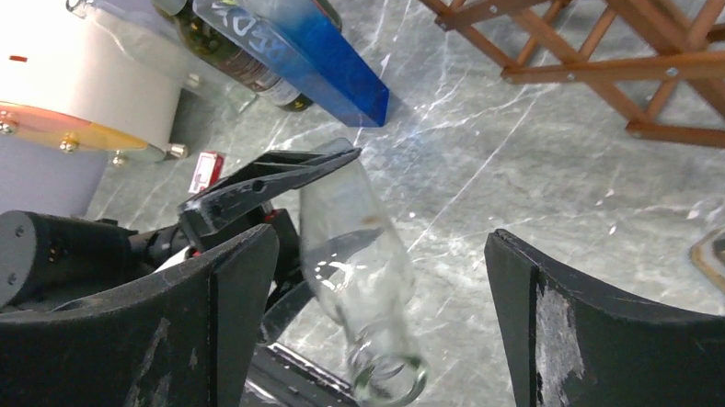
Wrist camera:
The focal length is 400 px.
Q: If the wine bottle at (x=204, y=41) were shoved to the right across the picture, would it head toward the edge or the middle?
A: The middle.
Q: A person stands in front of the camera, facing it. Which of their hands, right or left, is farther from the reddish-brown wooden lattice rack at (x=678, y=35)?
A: Right.
